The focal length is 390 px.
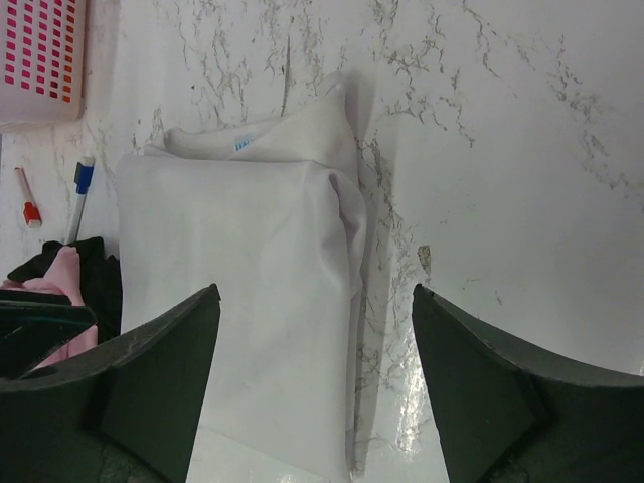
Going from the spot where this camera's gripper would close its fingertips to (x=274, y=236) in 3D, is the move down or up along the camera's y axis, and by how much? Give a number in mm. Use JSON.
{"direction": "up", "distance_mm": 24}

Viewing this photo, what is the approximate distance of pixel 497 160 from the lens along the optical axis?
0.613 ft

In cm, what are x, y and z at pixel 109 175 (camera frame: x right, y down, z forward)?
(-21.9, -7.0, 40.6)

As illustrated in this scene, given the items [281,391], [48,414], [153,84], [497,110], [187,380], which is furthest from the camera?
[153,84]

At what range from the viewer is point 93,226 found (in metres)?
0.427

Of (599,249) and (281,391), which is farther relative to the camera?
(281,391)

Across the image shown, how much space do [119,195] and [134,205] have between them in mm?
20

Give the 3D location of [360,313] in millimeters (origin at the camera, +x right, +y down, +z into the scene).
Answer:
(24, 42, 231)

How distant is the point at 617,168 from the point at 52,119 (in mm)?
495

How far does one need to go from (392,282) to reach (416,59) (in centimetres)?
12.1

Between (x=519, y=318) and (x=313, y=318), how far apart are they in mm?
105

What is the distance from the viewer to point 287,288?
0.233 metres

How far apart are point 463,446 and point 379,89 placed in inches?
7.36

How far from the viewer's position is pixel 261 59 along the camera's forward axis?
0.915ft

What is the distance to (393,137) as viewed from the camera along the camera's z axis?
0.716 feet

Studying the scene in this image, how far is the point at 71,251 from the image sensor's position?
37.7 centimetres

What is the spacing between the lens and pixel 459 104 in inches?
7.78

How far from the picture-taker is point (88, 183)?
43.0cm

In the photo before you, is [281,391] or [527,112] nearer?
[527,112]

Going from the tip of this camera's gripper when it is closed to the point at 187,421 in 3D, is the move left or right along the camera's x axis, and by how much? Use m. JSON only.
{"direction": "left", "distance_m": 0.036}

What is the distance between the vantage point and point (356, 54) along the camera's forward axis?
0.233 meters

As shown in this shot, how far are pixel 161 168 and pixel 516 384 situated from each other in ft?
0.889

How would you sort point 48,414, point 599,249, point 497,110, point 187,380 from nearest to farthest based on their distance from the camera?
point 48,414 → point 187,380 → point 599,249 → point 497,110

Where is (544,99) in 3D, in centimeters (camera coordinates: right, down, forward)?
(10.1, -6.4, 17.5)

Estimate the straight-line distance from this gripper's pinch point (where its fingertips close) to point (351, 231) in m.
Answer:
0.077

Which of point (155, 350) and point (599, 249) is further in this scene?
point (599, 249)

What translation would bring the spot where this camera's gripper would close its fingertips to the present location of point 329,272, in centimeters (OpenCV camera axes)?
(0.7, -0.5, 6.5)
